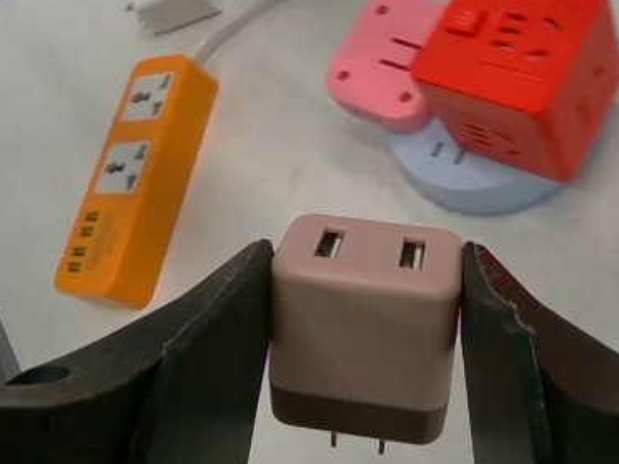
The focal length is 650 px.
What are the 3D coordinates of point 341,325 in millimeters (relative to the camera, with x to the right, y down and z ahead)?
(7, 19, 135)

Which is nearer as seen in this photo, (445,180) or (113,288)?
(445,180)

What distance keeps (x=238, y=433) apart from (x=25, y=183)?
0.45 metres

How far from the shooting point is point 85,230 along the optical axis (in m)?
0.40

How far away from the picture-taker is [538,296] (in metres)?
0.28

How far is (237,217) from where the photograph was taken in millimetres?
388

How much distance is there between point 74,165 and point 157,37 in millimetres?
112

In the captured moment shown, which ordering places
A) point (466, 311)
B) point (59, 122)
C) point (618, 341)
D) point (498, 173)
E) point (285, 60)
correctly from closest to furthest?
point (466, 311) → point (618, 341) → point (498, 173) → point (285, 60) → point (59, 122)

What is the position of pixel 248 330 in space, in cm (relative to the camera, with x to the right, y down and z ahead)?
(-1.1, 1.8, 12.2)

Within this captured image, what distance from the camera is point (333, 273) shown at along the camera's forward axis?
0.437 ft

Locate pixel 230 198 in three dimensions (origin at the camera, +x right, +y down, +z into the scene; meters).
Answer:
(-0.046, -0.020, 0.396)

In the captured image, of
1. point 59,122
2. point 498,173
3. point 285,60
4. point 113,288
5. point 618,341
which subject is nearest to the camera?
point 618,341

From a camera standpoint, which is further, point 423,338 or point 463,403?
point 463,403

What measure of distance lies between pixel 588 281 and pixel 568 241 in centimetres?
2.1

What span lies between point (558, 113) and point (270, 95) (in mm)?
226

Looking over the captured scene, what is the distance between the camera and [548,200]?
291mm

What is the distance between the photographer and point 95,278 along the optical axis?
0.38m

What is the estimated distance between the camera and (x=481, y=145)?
0.27 m

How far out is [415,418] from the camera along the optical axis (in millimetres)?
141

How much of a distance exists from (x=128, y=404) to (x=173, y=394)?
0.01m

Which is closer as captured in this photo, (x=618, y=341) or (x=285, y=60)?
(x=618, y=341)

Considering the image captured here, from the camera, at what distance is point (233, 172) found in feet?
1.32
